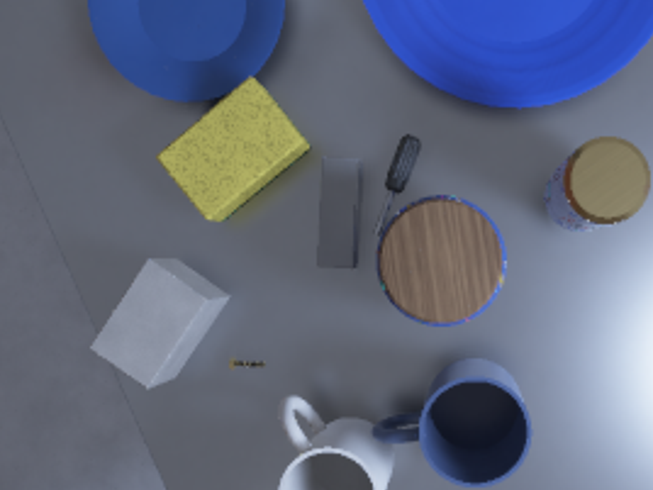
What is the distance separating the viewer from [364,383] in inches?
26.18

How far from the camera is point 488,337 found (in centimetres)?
65.0

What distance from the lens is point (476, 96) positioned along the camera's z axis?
634 millimetres

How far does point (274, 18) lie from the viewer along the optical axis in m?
0.665

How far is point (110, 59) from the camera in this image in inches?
26.84

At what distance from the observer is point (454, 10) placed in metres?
0.655

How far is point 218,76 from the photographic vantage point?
0.674 meters

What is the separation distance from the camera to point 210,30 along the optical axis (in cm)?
68.5

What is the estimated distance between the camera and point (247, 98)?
644mm
